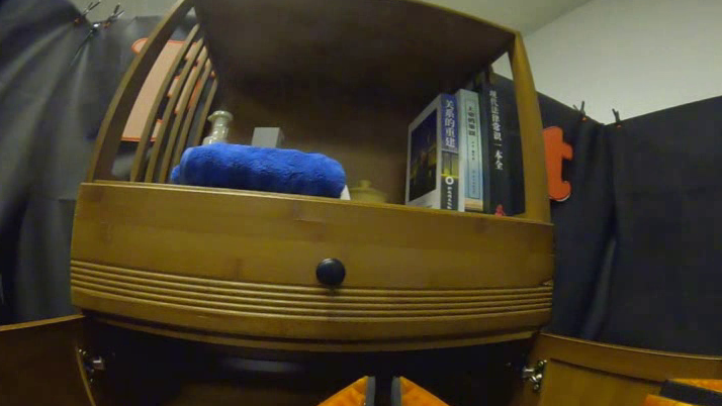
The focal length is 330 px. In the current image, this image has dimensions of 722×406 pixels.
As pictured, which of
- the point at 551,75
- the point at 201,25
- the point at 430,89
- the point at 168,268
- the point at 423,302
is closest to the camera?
the point at 168,268

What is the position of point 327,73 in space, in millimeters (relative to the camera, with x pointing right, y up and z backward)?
(-78, 320, -648)

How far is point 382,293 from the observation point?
279 mm

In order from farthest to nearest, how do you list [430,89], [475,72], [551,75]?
1. [551,75]
2. [430,89]
3. [475,72]

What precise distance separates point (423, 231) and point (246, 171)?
0.186 meters

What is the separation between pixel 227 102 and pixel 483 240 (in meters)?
0.651

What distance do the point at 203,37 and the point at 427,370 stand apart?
2.822ft

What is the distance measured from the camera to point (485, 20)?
438 millimetres

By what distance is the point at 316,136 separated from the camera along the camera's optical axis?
67.9 centimetres

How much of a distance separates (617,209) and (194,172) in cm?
117.8

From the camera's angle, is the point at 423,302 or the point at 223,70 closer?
the point at 423,302

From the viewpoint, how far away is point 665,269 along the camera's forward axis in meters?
0.616

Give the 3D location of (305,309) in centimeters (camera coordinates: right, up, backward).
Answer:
(-4.9, -10.4, -26.4)

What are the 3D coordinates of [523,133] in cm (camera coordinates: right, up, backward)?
(23.3, 12.0, -42.0)

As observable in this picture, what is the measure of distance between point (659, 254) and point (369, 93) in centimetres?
98.9

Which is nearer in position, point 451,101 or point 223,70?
point 451,101

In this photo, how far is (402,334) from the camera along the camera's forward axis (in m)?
0.275

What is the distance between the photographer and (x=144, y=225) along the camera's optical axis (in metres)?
0.249

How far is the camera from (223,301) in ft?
0.823

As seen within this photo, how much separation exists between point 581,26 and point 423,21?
171.4 cm

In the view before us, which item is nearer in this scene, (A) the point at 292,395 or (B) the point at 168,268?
(B) the point at 168,268

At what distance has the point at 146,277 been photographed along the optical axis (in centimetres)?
23.9

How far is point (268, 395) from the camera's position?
489 millimetres
